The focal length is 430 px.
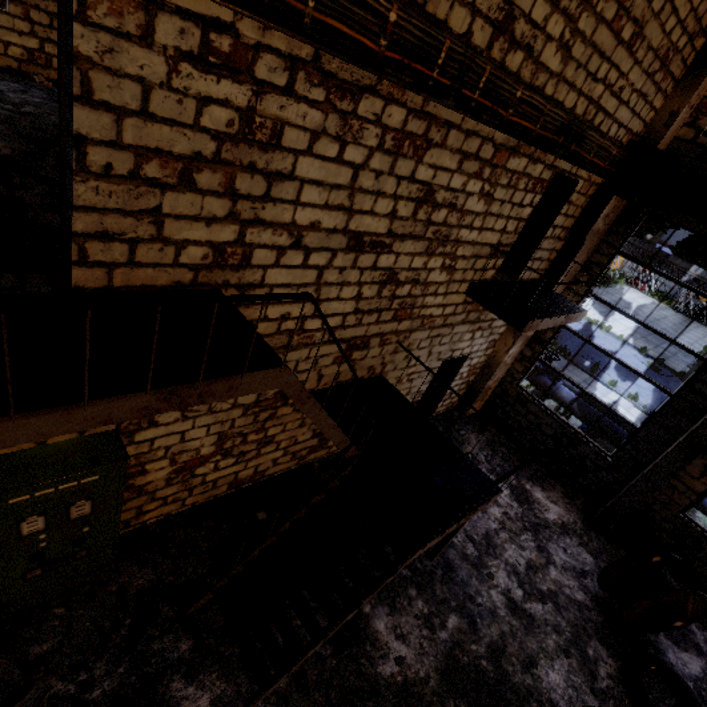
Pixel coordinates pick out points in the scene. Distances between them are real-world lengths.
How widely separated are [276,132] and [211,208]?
944 millimetres

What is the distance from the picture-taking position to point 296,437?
25.9ft

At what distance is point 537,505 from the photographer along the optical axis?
10.6m

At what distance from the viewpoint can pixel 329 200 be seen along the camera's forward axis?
497cm

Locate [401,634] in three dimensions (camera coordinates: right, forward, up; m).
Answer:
(0.74, 6.71, -4.46)

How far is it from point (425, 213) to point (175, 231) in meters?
3.65

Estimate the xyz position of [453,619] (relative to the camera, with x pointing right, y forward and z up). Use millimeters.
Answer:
(1674, 7255, -4534)

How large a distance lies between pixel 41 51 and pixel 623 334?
29566 millimetres

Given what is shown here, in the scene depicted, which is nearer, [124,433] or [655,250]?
[124,433]

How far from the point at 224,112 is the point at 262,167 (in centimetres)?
63

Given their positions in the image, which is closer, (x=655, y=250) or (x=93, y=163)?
(x=93, y=163)

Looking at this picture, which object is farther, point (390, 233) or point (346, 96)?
point (390, 233)

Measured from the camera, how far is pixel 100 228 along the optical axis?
3534mm

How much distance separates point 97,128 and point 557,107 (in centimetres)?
634

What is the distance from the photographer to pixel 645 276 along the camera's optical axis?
4412 cm

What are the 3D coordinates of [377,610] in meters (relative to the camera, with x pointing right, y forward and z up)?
(0.37, 6.88, -4.19)

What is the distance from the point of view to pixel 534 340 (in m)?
11.8

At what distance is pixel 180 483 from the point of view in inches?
255

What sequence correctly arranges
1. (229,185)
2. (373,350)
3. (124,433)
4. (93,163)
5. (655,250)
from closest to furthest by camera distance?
(93,163)
(229,185)
(124,433)
(373,350)
(655,250)

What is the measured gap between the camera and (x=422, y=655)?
21.6ft

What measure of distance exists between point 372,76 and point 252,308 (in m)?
2.78

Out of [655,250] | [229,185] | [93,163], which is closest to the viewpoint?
[93,163]

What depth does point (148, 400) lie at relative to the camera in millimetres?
3133
